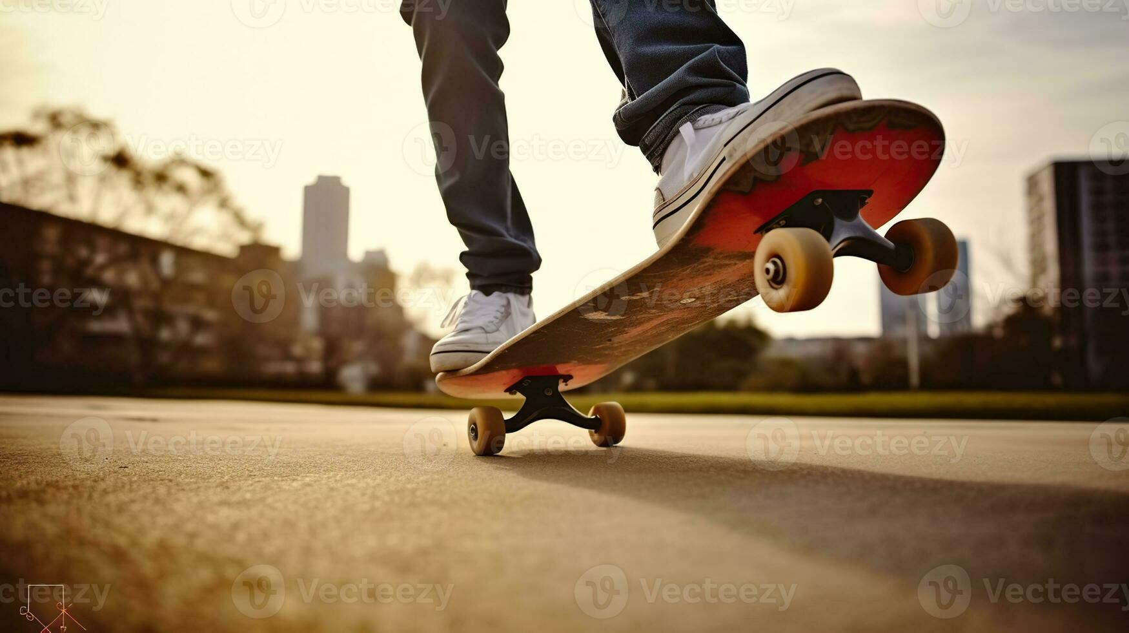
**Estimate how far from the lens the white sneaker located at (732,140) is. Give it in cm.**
Roughly 75.8 cm.

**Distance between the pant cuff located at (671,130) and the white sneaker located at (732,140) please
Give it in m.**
Approximately 0.136 m.

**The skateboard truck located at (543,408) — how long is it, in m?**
0.230 m.

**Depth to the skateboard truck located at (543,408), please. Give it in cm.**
Close to 113.5 cm.

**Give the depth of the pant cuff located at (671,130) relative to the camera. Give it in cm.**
Its depth is about 88.1 cm.

